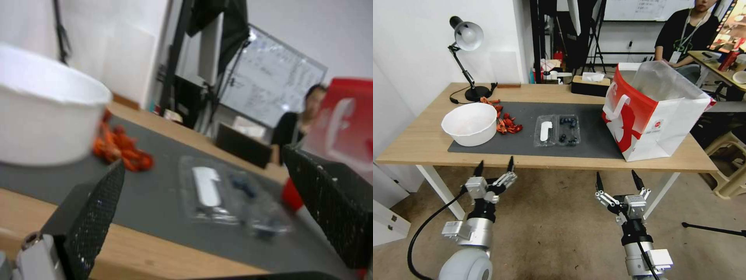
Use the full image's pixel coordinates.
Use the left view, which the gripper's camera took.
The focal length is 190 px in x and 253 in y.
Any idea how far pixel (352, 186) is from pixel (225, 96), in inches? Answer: Around 96.3 in, point to point.
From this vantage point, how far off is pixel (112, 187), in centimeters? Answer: Approximately 9.9 cm.
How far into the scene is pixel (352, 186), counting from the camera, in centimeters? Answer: Looks like 7.6 cm.
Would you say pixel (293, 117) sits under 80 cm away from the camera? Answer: no
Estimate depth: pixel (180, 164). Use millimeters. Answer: I'd estimate 463 mm.
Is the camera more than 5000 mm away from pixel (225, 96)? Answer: no
